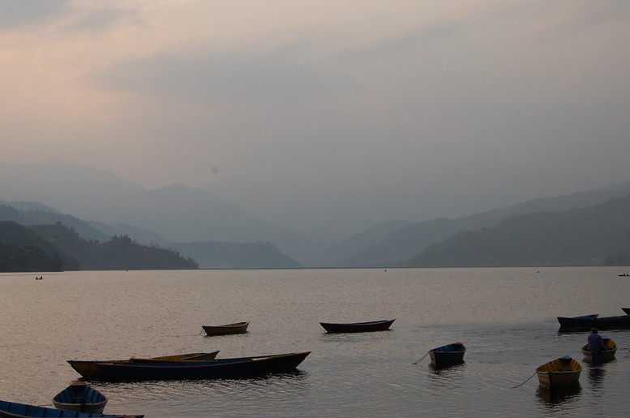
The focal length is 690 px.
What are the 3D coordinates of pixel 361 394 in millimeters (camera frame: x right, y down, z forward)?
(2807, 11285, 42006)

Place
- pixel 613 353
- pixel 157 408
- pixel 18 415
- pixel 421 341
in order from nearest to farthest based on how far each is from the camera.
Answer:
pixel 18 415
pixel 157 408
pixel 613 353
pixel 421 341

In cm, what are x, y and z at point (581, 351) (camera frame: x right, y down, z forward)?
(2320, 1242, 6098)

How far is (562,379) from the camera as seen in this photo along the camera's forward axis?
41.3 m

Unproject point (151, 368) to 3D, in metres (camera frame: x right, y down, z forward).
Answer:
(-10.96, 10.70, 45.80)

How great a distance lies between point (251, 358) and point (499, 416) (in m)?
18.4

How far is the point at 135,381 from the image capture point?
151ft

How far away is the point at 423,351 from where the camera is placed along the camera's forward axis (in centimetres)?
6355

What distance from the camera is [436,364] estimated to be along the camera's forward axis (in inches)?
2052

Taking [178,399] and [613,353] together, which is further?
[613,353]

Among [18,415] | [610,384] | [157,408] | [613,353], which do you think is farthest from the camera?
[613,353]

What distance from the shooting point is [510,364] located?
54.1 m

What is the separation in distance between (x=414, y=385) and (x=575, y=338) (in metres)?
34.9

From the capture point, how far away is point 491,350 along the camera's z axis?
6332 centimetres

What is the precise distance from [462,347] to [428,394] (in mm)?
13304

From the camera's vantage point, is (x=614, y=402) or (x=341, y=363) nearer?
(x=614, y=402)

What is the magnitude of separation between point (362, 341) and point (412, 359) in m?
14.8

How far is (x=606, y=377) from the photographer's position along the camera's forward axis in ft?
156

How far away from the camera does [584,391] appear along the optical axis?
42.6 m

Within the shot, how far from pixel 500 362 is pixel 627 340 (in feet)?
76.5

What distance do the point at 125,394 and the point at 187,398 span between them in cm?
450

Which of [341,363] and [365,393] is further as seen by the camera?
[341,363]

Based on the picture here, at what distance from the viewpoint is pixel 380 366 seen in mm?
53871
